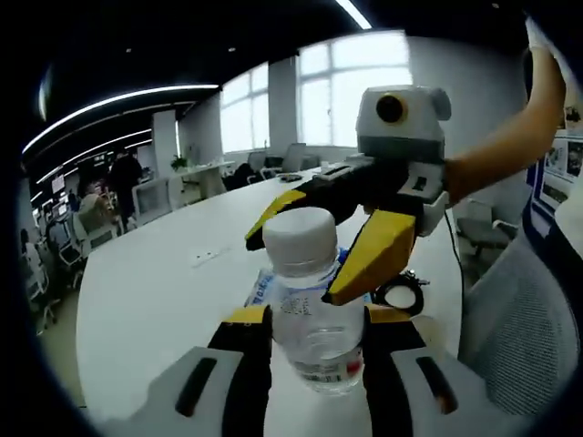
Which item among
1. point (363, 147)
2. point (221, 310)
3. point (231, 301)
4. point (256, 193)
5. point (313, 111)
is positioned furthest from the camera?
point (313, 111)

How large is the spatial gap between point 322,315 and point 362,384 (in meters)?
0.20

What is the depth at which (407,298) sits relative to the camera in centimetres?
31.3

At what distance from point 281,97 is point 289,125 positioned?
528 millimetres

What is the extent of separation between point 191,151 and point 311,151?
14.637ft

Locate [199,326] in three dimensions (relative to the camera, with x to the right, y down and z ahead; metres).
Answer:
(-0.196, 0.179, 0.263)

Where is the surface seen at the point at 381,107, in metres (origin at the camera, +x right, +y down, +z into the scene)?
(0.055, -0.091, 0.124)

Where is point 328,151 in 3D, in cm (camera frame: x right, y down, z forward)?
(25.2, -103.9, 261.3)

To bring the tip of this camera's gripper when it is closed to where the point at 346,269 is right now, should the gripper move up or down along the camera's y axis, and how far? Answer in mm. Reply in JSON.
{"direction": "up", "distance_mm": 33}

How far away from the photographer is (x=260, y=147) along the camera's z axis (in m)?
3.42

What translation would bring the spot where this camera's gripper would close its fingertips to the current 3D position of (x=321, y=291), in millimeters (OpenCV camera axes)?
(7, -21, -44)

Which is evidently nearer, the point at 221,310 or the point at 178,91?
the point at 221,310

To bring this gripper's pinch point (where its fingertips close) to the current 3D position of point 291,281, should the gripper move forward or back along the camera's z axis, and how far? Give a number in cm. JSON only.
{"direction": "back", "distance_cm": 4.5}

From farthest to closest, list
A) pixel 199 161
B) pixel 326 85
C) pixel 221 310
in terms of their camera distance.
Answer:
pixel 199 161 → pixel 326 85 → pixel 221 310

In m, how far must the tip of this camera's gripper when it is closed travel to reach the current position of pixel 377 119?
0.15

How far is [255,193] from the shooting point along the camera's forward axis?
1029 millimetres

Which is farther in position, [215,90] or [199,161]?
[199,161]

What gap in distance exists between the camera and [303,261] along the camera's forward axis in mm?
74

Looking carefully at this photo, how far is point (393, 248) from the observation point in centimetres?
7.3

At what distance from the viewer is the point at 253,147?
3513 millimetres

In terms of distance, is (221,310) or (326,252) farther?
(221,310)

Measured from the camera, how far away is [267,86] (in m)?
2.75

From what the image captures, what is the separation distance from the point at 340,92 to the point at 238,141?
2479 millimetres

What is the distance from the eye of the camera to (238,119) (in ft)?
11.39

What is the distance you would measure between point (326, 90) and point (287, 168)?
4.366 ft

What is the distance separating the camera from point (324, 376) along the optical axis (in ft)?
0.31

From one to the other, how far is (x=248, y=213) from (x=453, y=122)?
90.39 inches
